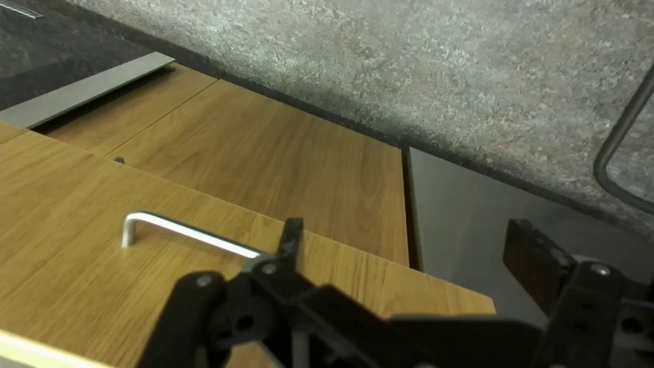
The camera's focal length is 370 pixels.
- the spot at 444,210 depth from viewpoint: 0.693m.
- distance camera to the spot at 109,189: 0.273m.
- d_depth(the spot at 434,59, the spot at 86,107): 0.208m.
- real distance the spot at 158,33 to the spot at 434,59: 0.656m.
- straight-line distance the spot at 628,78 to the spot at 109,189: 0.957m.
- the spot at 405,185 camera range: 0.766m.
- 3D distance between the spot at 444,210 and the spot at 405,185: 0.104m.
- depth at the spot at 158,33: 0.909m.
